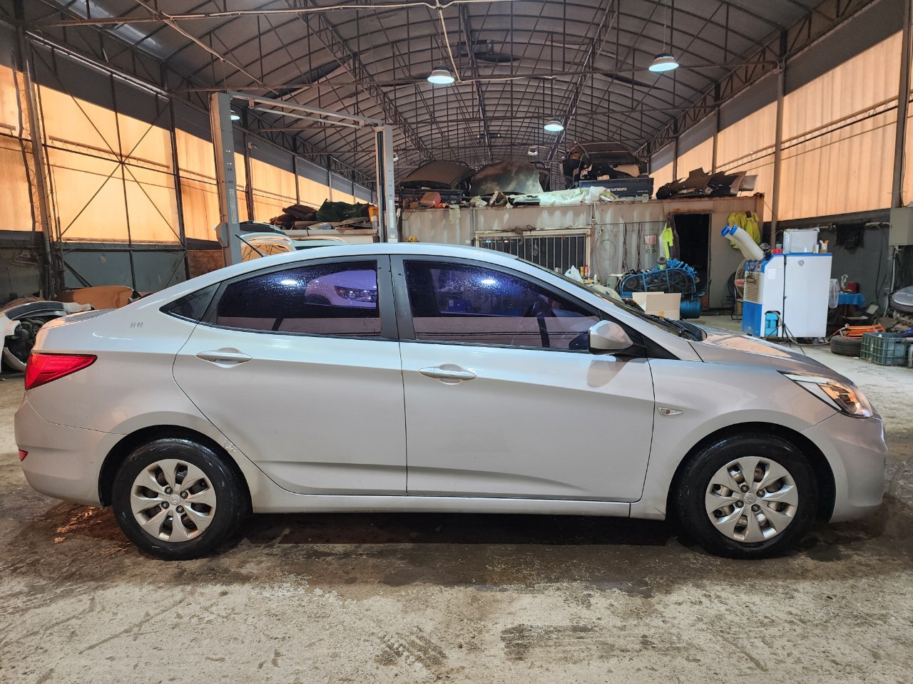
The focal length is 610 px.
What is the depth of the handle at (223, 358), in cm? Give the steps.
Opposite edges: (196, 357), (251, 358)
True size ≈ 24.1 cm
Size in the image = √((251 − 196)² + (358 − 357)²) = 55 px
Depth = focal length × true size ÷ size in the image = 610 × 24.1 ÷ 55 = 267.3 cm
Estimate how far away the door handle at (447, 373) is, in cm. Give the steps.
Opposite edges: (418, 370), (476, 376)
True size ≈ 24.8 cm
Size in the image = √((476 − 418)² + (376 − 370)²) = 58 px
Depth = focal length × true size ÷ size in the image = 610 × 24.8 ÷ 58 = 260.8 cm
